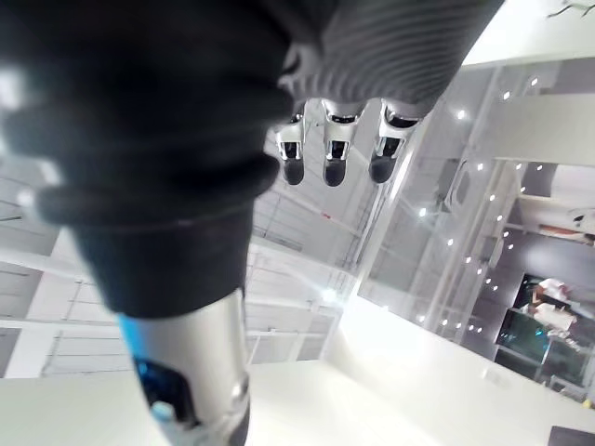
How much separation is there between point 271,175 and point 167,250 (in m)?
0.027

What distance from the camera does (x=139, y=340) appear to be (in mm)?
65

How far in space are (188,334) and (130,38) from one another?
56 mm

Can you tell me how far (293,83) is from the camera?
0.224 ft

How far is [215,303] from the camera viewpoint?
0.212ft

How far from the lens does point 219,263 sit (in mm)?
62

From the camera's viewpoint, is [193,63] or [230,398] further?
[230,398]

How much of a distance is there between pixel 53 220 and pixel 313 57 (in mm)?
62

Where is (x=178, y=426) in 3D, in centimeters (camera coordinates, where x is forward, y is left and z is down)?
(6.9, 2.8, 4.8)

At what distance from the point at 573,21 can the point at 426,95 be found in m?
2.042

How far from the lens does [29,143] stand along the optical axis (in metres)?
0.045

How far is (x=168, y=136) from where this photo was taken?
47 millimetres

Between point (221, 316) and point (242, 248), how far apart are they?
17mm

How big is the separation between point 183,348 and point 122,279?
0.069 ft

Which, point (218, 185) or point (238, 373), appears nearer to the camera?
point (218, 185)

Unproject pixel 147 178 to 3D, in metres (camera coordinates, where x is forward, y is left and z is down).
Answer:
(0.049, 0.025, -0.010)

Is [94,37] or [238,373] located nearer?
[94,37]

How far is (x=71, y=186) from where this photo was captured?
0.157 feet

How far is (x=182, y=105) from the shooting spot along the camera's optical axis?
4.5 centimetres

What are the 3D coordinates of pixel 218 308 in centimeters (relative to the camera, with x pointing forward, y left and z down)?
(6.5, 1.7, 1.7)

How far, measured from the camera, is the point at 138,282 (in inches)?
2.26
